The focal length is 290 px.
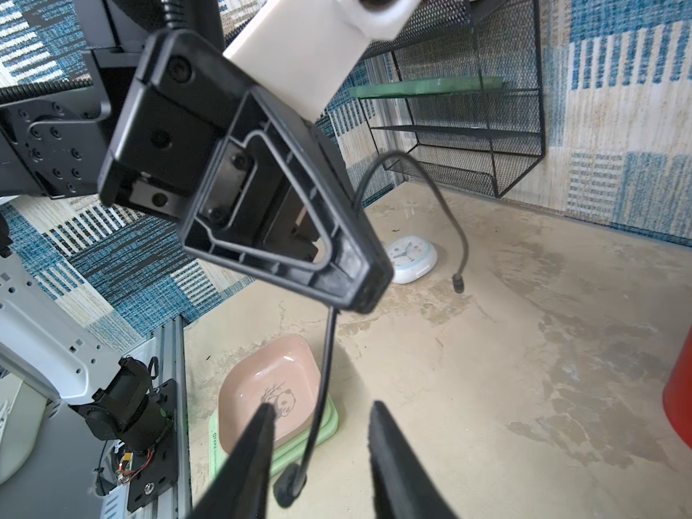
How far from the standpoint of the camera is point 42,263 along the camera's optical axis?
0.563m

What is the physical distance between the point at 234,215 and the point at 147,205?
0.037 metres

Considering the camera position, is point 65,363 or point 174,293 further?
point 174,293

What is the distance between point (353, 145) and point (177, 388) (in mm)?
690

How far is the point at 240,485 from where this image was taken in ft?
0.204

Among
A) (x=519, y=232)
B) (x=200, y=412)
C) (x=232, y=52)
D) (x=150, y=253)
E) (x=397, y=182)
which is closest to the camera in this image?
(x=232, y=52)

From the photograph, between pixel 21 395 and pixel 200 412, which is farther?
pixel 21 395

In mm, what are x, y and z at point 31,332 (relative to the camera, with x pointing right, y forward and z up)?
(-364, 307, -79)

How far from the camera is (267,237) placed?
125mm

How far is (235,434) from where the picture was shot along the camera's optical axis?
1.229 ft

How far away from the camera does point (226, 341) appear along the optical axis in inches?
23.58

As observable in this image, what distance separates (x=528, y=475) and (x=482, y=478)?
42mm

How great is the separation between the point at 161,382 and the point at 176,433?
148 mm

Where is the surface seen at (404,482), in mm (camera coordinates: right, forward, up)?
(12, 65, -45)

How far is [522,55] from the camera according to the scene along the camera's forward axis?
1.613ft

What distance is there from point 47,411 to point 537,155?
1.127 metres

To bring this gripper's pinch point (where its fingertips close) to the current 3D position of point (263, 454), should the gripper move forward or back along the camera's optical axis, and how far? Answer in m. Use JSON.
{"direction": "back", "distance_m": 0.017}

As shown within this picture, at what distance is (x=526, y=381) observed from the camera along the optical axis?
0.365m

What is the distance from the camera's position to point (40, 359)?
0.319m

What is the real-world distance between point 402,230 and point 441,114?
259mm

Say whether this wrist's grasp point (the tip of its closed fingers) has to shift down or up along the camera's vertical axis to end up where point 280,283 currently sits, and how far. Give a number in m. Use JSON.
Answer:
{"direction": "up", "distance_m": 0.042}

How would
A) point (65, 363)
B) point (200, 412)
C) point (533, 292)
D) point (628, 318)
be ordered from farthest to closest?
point (200, 412), point (533, 292), point (628, 318), point (65, 363)

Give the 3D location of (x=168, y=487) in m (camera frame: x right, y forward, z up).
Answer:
(-0.255, 0.398, -0.304)

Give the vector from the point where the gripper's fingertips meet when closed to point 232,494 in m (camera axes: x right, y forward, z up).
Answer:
(-0.017, -0.036, 0.004)

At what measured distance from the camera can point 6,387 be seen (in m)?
0.608

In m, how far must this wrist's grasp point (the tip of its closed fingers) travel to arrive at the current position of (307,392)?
0.327

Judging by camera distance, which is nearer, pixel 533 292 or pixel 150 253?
pixel 533 292
